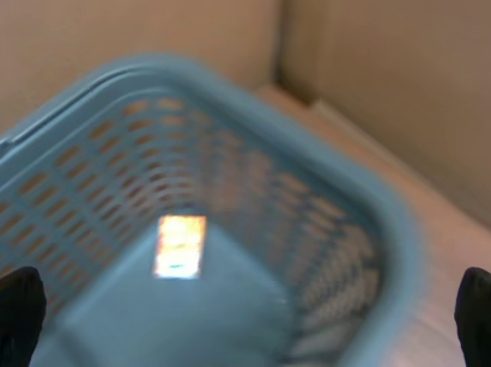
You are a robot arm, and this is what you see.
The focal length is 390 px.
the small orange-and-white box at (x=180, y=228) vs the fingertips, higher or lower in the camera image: higher
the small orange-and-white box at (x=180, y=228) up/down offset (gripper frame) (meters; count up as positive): -0.229
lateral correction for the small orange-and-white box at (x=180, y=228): left
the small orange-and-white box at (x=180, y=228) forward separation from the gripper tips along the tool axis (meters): 0.328
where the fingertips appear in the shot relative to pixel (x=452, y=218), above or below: below
